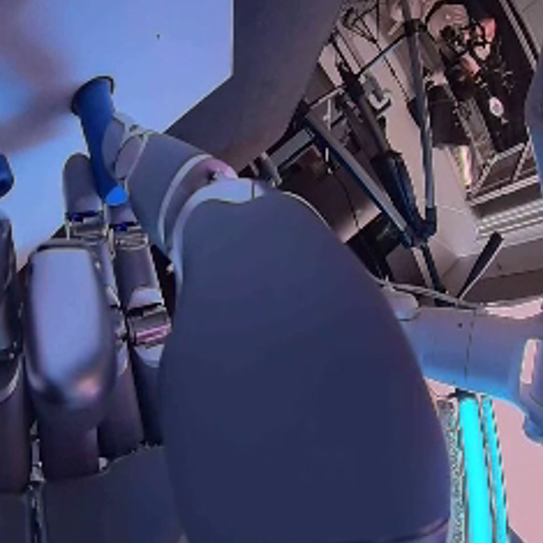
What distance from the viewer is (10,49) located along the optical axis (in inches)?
2.47

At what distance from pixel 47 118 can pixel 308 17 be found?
220 mm

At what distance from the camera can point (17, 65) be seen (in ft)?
0.227

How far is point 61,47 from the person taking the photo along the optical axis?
3.15 inches

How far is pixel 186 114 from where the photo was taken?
0.753 ft

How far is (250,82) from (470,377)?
1.422ft

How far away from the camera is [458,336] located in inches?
16.83

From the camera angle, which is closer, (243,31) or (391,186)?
(243,31)

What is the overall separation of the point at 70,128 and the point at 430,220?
2.443 ft

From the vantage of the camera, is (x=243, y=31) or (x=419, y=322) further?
(x=419, y=322)

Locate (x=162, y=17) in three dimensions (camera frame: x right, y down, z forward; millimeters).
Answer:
(-43, -90, 113)

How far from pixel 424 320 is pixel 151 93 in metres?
0.454

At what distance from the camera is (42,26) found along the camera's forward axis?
6.7 cm

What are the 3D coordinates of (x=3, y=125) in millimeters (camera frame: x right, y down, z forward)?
(-98, -45, 82)

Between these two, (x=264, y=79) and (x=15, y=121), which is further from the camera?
(x=264, y=79)

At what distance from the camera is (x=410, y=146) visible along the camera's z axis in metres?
2.956

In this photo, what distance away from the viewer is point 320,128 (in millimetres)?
605

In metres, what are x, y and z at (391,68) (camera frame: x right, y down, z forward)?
(1.275, -1.591, 2.829)

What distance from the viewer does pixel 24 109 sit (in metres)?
0.086

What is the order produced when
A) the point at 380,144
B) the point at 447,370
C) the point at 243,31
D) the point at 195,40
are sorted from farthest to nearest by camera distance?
the point at 380,144
the point at 447,370
the point at 243,31
the point at 195,40

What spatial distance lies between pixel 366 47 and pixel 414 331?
2.851 m

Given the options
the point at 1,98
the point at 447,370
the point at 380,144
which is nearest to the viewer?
the point at 1,98

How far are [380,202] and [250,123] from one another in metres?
0.380
